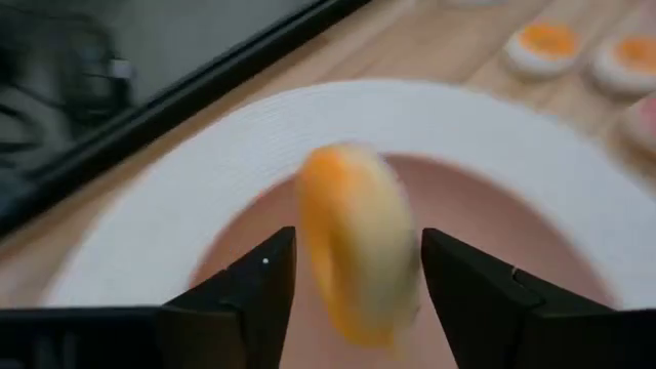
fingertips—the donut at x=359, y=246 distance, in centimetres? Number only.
0.9

